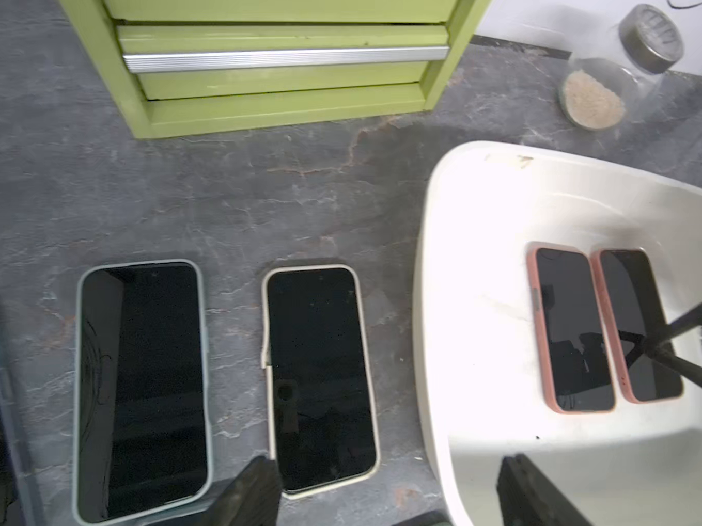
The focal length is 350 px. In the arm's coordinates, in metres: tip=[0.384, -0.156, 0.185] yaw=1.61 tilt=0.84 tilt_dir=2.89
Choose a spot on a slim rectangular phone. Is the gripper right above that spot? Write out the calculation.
Slim rectangular phone: pixel (575, 367)
Going straight down, the gripper lands at: (315, 427)
Gap right in the image ≈ 0.234 m
Gap up in the image ≈ 0.043 m
Image right, in the arm's axes = (cos(yaw), sin(yaw)) = (cos(1.61), sin(1.61)) = (-0.039, 0.999)
Image up, in the arm's axes = (-sin(yaw), cos(yaw)) = (-0.999, -0.039)
Move = gap right · image right + gap up · image up = 0.234 · (-0.039, 0.999) + 0.043 · (-0.999, -0.039) = (-0.052, 0.232) m
New position = tip + move = (0.384, -0.156) + (-0.052, 0.232) = (0.332, 0.076) m
Length of the move = √((-0.052)² + 0.232²) = 0.238 m
Lined up (within 0.02 m)? 0.238 ≥ 0.02, so no
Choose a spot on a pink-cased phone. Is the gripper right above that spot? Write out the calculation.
Pink-cased phone: pixel (537, 247)
Going straight down, the gripper lands at: (315, 427)
Gap right in the image ≈ 0.212 m
Gap up in the image ≈ 0.154 m
Image right, in the arm's axes = (cos(yaw), sin(yaw)) = (cos(1.61), sin(1.61)) = (-0.039, 0.999)
Image up, in the arm's axes = (-sin(yaw), cos(yaw)) = (-0.999, -0.039)
Move = gap right · image right + gap up · image up = 0.212 · (-0.039, 0.999) + 0.154 · (-0.999, -0.039) = (-0.162, 0.206) m
New position = tip + move = (0.384, -0.156) + (-0.162, 0.206) = (0.222, 0.050) m
Length of the move = √((-0.162)² + 0.206²) = 0.262 m
Lined up (within 0.02 m)? 0.262 ≥ 0.02, so no
